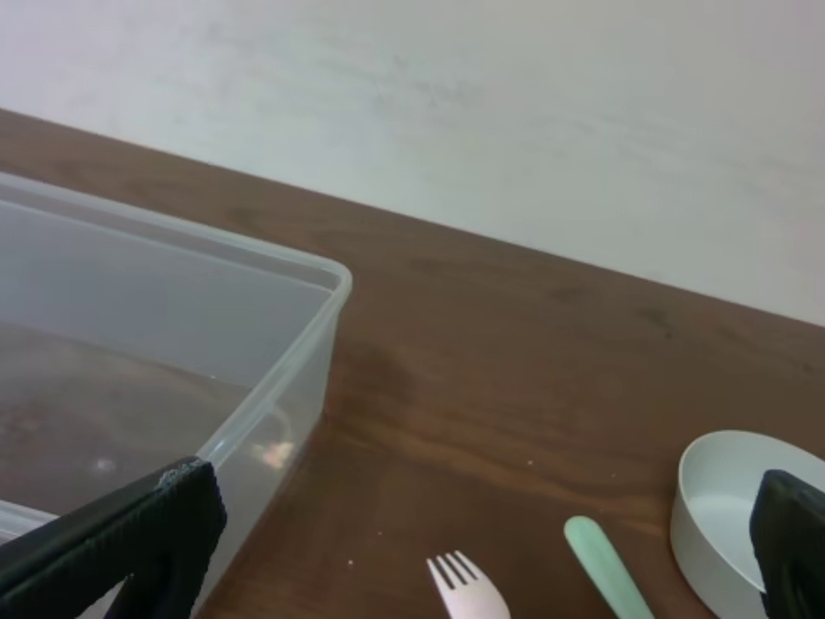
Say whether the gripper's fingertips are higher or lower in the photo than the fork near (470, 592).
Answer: The gripper's fingertips are higher in the photo.
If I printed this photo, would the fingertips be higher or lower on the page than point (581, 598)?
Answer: In the photo, the fingertips appear higher than point (581, 598).
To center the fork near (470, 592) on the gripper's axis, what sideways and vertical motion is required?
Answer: It's 4 mm left and 154 mm down.
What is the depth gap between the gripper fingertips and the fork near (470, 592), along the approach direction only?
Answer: I'd say 106 mm.
